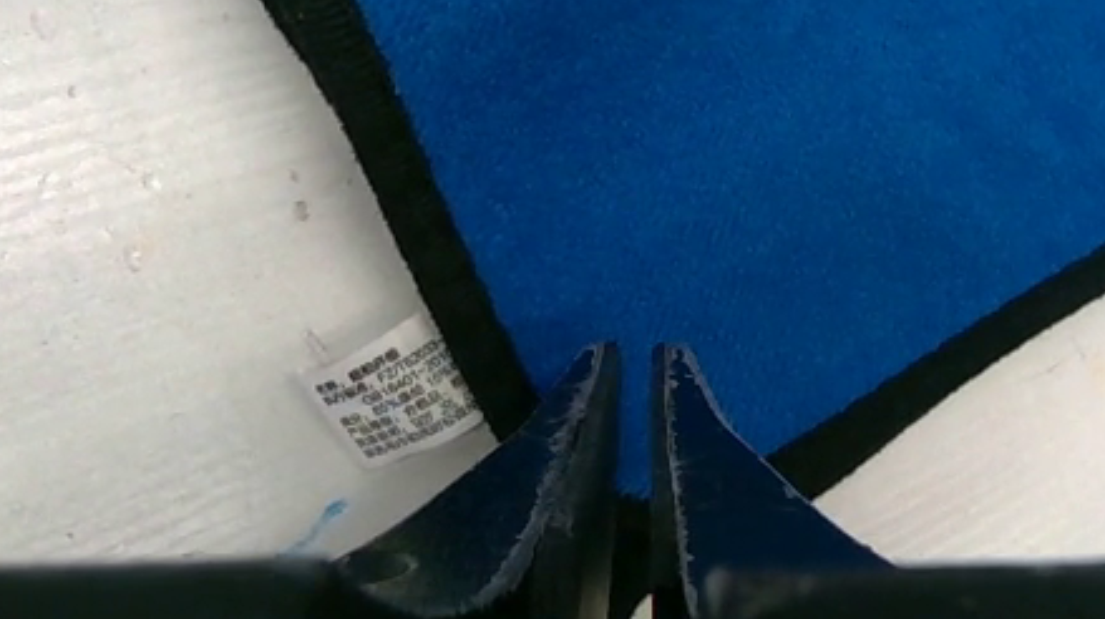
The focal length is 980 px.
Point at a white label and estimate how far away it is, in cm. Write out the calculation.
Pixel: (393, 398)
Edge pixels: (338, 428), (453, 367)
Apparent span = √((453 - 338)² + (428 - 367)²) = 130 px
True span ≈ 2.1 cm
Distance from the camera = focal length × true span / apparent span = 980 × 2.1 / 130 = 15.8 cm
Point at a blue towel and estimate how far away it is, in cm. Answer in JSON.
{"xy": [831, 3], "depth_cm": 18.7}
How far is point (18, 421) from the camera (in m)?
0.145
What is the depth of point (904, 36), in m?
0.192
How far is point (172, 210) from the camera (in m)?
0.153
